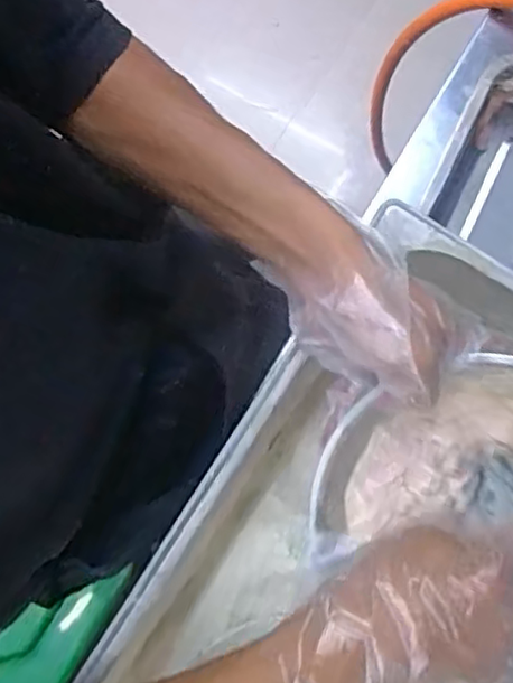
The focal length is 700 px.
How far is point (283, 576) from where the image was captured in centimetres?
54.0

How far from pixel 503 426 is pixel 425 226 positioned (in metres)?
0.128

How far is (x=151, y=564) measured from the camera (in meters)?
0.449

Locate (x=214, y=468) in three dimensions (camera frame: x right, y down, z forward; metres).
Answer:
(-0.024, 0.071, 0.467)

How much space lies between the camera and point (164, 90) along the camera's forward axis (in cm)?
37.3

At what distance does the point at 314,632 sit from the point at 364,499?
103 mm

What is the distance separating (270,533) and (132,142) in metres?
0.307

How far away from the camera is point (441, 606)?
35.5 cm

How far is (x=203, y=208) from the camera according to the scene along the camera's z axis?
1.276ft

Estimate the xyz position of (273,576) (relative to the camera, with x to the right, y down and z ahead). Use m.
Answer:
(0.015, 0.154, 0.543)

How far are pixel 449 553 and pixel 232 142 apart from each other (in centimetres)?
23.4

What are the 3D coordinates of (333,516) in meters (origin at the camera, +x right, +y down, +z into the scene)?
(0.047, 0.096, 0.448)

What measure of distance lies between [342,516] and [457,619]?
0.105m

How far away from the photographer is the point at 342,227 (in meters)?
0.365

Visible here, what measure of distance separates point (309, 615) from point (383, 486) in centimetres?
10.6

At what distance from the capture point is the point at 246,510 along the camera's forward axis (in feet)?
1.842

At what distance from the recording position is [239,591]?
1.794 feet

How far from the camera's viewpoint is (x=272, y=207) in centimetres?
37.0
